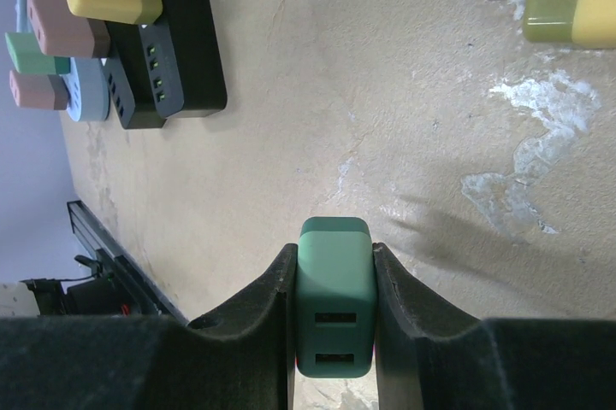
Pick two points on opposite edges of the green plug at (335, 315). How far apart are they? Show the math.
Real span ≈ 5.6 cm
Edges: (335, 217), (335, 377)
Span in pixels = 377 - 217 = 160 px
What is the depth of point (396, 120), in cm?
16.5
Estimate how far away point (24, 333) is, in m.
0.034
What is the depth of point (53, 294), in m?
0.494
